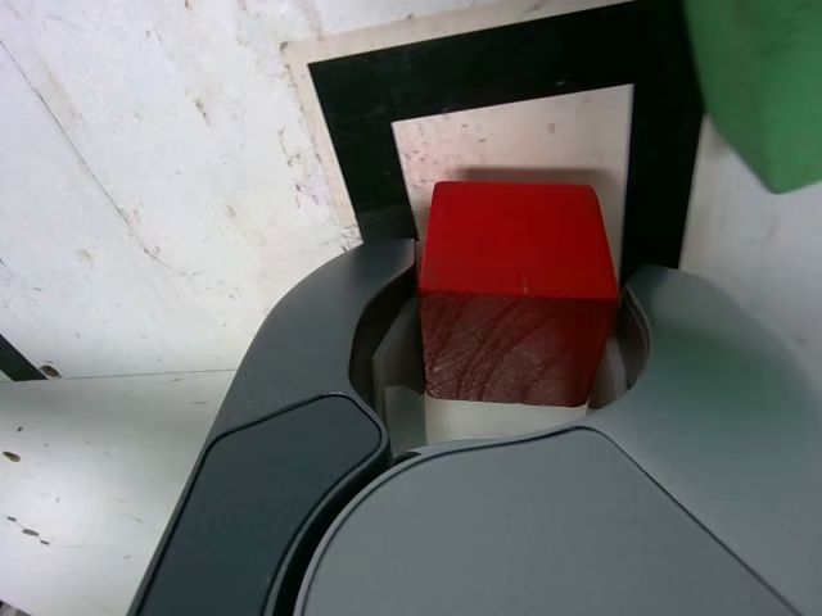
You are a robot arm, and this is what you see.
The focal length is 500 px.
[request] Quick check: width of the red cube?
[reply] ~0.038 metres
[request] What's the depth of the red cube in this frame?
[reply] ~0.098 metres
